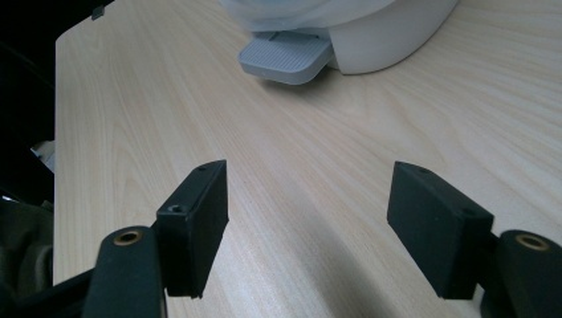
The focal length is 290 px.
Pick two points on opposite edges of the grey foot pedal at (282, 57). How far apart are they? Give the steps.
Actual size ~ 7.0 cm
Edges: (237, 57), (332, 57)
Size in the image = 332 - 237 = 95 px
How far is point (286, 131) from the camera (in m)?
0.197
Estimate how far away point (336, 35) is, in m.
0.175
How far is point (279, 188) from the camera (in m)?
0.174
